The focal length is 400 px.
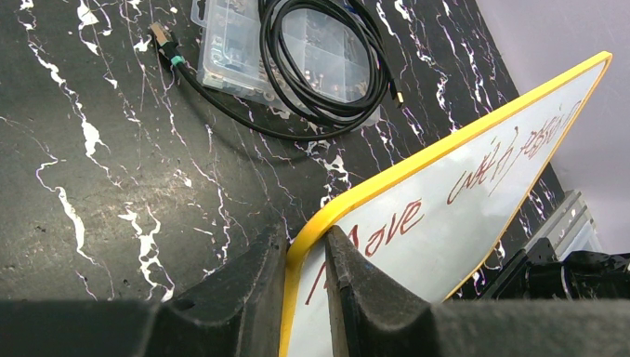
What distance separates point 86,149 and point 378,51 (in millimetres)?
314

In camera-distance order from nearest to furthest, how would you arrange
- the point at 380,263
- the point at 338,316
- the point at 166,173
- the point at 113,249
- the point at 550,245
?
1. the point at 338,316
2. the point at 380,263
3. the point at 113,249
4. the point at 166,173
5. the point at 550,245

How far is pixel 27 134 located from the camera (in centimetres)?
29.1

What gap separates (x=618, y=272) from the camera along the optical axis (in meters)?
0.48

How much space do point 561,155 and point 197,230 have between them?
2.395 ft

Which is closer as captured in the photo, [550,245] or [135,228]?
[135,228]

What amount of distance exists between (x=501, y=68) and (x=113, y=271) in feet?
2.37

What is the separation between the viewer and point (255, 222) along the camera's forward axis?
1.244 feet

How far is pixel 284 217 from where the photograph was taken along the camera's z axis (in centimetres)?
39.9

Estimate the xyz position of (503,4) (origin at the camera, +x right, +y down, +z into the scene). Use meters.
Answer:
(0.356, -0.330, 0.759)

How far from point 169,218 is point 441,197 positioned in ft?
0.73

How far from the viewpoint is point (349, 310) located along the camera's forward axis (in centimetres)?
7.4

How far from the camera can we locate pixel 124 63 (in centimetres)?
34.5

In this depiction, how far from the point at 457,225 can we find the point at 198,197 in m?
0.21

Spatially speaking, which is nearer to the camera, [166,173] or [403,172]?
[403,172]

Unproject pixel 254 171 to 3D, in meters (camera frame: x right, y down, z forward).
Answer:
(-0.059, -0.007, 0.392)

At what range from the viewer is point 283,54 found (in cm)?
38.9

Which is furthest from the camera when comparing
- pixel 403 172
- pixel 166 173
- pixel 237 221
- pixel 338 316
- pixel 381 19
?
pixel 381 19

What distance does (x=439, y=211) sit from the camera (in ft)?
0.76

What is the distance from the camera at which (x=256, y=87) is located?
38.0cm

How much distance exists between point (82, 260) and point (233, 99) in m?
0.20

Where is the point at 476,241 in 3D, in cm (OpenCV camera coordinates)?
(14.1, 5.5, 35.1)

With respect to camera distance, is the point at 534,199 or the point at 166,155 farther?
the point at 534,199
